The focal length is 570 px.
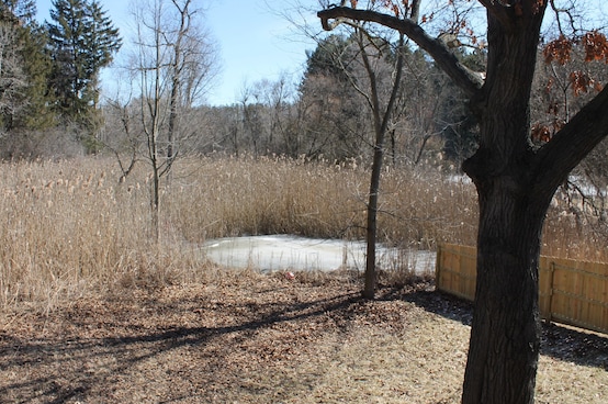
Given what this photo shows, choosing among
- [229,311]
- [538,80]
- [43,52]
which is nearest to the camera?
[229,311]

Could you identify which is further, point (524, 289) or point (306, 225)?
point (306, 225)

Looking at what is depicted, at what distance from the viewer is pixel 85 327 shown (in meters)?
5.05

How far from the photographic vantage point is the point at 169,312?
561 centimetres

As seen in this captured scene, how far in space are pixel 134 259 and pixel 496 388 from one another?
16.3 ft

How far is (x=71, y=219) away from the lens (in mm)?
6379

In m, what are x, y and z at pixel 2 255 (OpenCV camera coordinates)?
(-3.05, 0.54, 5.73)

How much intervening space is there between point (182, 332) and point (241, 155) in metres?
8.37

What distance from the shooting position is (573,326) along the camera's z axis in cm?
541

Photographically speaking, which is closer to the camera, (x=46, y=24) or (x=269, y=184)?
(x=269, y=184)

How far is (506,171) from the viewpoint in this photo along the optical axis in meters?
2.57

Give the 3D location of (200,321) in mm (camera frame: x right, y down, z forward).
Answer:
(-980, 1124, 5396)

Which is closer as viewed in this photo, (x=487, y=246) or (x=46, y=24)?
(x=487, y=246)

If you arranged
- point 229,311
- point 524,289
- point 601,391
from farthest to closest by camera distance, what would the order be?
point 229,311
point 601,391
point 524,289

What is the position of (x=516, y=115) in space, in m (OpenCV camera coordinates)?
(0.97, -0.39, 2.61)

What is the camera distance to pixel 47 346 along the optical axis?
4592mm

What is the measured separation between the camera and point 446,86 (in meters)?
16.3

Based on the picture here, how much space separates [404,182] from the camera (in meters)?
10.0

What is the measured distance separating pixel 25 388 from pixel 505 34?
12.1 feet

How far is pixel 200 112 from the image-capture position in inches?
345

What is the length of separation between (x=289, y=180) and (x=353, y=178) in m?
1.27

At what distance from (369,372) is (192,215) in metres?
5.58

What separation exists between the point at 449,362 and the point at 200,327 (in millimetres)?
2201
